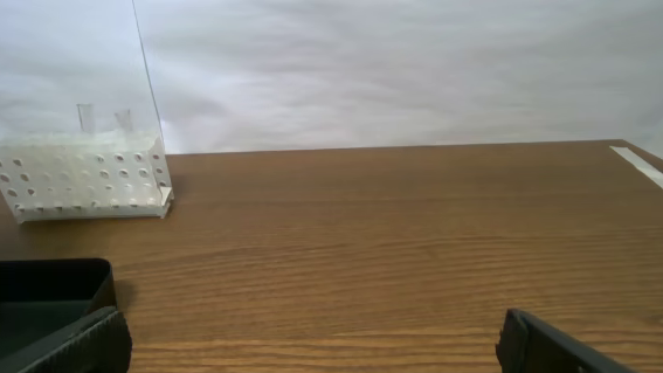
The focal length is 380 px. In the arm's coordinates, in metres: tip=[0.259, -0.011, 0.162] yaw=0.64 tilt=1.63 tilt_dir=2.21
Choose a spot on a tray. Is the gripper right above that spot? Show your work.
Tray: pixel (21, 291)
Going straight down, the gripper lands: below the picture
Gap right in the picture ≈ -0.268 m
Gap up in the picture ≈ 0.161 m
Picture right, in the arm's axes = (cos(yaw), sin(yaw)) = (cos(0.64), sin(0.64)) = (0.802, 0.597)
Picture up, in the arm's axes = (-sin(yaw), cos(yaw)) = (-0.597, 0.802)
Move = gap right * picture right + gap up * picture up = -0.268 * (0.802, 0.597) + 0.161 * (-0.597, 0.802) = (-0.311, -0.031) m
Goal = tip + move = (0.259, -0.011) + (-0.311, -0.031) = (-0.052, -0.042) m
Length of the move = sqrt((-0.311)^2 + (-0.031)^2) = 0.313 m
Lined up (within 0.02 m)? 0.313 >= 0.02, so no
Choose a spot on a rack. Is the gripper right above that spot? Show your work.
Rack: pixel (88, 175)
Going straight down, the gripper lands: below the picture
Gap right in the picture ≈ -0.280 m
Gap up in the picture ≈ 0.307 m
Picture right, in the arm's axes = (cos(yaw), sin(yaw)) = (cos(0.64), sin(0.64)) = (0.802, 0.597)
Picture up, in the arm's axes = (-sin(yaw), cos(yaw)) = (-0.597, 0.802)
Move = gap right * picture right + gap up * picture up = -0.280 * (0.802, 0.597) + 0.307 * (-0.597, 0.802) = (-0.408, 0.079) m
Goal = tip + move = (0.259, -0.011) + (-0.408, 0.079) = (-0.149, 0.068) m
Length of the move = sqrt((-0.408)^2 + 0.079^2) = 0.416 m
Lined up (within 0.02 m)? 0.416 >= 0.02, so no
